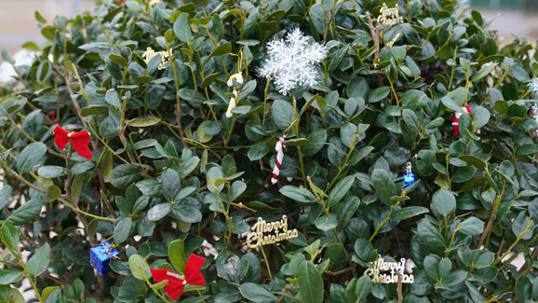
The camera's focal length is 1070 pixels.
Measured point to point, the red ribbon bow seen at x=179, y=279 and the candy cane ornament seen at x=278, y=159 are 0.23 metres apart.
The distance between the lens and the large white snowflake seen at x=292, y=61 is 1.63 metres.
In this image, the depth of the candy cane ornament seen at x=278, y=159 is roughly 1.61 metres.
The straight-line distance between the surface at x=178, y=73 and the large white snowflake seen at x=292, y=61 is 0.18 metres.
